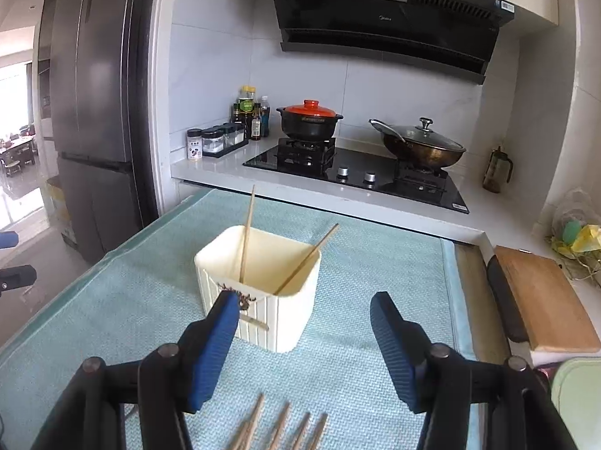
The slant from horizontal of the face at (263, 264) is 76°.
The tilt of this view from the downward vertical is 59°.
